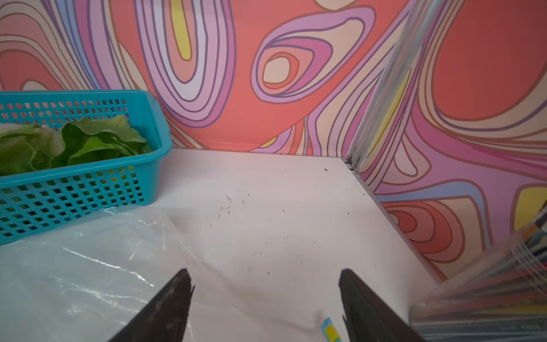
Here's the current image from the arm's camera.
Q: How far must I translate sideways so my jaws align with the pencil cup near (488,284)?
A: right by 19.1 centimeters
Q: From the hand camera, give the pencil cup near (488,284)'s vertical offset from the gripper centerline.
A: down by 6.7 centimeters
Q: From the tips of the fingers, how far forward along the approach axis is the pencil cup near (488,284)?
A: approx. 4.5 centimeters
